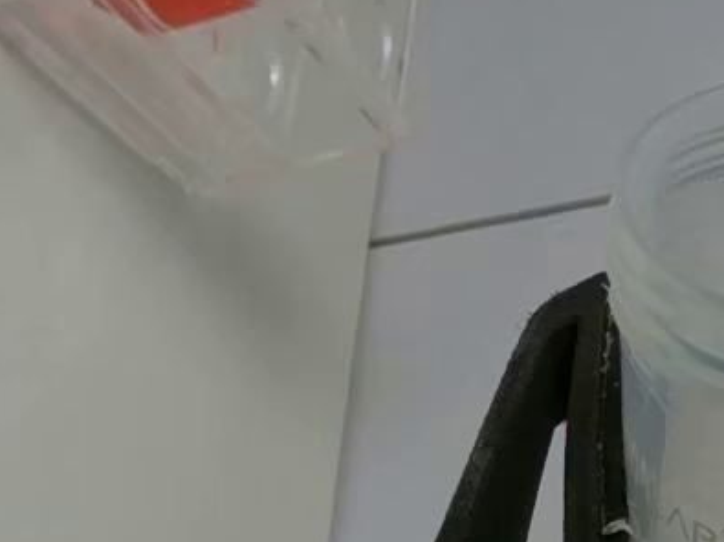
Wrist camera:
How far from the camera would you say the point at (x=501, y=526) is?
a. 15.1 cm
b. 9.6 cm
b. 9.6 cm

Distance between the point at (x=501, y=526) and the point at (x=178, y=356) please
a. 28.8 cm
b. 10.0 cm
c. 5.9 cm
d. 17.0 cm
a. 28.8 cm

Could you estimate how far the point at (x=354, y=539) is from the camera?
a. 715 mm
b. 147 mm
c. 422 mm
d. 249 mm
c. 422 mm

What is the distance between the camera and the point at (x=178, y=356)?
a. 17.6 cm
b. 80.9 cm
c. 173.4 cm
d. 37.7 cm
d. 37.7 cm

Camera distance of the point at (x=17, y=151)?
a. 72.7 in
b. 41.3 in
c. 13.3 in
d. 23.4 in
c. 13.3 in

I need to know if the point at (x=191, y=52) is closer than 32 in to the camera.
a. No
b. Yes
b. Yes

